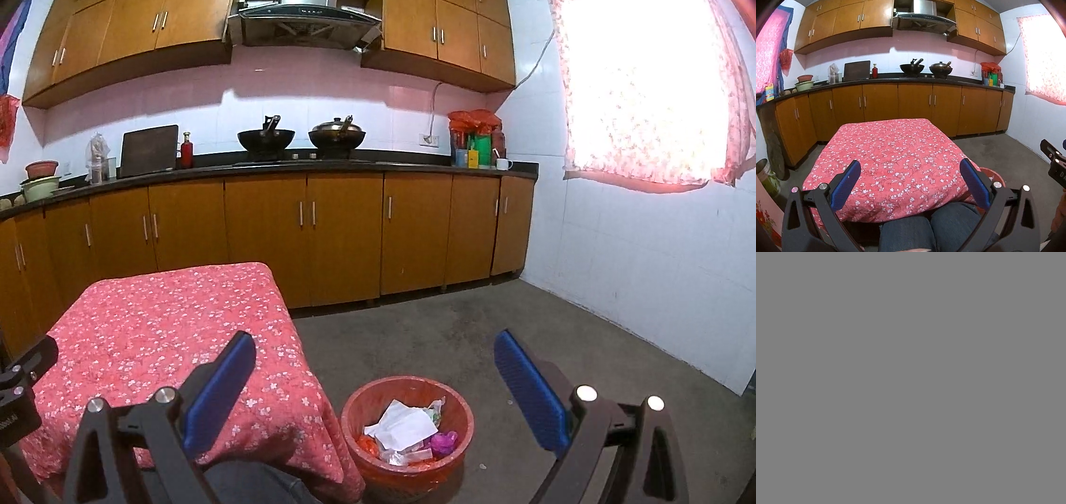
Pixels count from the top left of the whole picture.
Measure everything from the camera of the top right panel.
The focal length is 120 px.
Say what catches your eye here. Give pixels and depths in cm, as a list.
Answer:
- red flowered cloth (890, 155): 39.6 cm

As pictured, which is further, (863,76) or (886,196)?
(863,76)

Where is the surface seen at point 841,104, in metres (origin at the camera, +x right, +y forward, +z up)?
(-0.774, 1.161, 0.237)

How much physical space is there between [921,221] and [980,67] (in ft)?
7.895

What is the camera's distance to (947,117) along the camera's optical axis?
1409mm

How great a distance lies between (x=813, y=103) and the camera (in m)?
1.083

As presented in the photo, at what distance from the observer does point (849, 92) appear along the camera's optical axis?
1.133 meters

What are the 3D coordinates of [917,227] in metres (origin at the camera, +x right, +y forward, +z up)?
(0.017, 0.211, -0.246)

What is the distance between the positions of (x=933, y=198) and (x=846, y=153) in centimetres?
33.3

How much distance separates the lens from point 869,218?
8.62 inches

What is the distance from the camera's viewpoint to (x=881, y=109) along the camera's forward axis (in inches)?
49.47

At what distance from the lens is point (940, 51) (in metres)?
1.612

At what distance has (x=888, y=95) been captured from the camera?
47.80 inches

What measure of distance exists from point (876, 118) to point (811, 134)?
91.2cm

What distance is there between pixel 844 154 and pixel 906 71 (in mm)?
1291

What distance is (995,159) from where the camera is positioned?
107.3 centimetres

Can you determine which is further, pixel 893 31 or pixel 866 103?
pixel 893 31

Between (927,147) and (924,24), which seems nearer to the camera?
(927,147)
